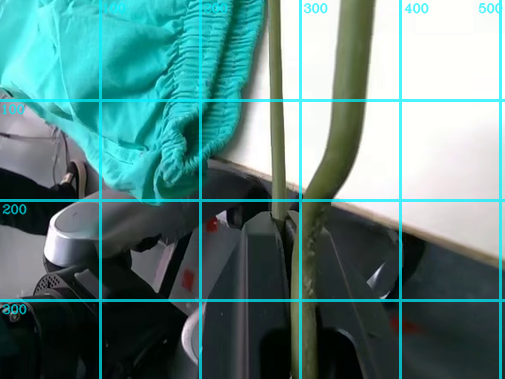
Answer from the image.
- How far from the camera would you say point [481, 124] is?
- around 12.8 cm
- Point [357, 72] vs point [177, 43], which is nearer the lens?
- point [357, 72]
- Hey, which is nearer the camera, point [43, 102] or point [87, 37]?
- point [87, 37]
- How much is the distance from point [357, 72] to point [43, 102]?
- around 24.8 cm
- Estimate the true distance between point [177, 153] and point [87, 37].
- around 8.5 cm
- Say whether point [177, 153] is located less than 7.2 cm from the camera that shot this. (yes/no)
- no
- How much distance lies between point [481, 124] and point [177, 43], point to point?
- around 14.1 cm
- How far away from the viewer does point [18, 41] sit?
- around 27.2 cm
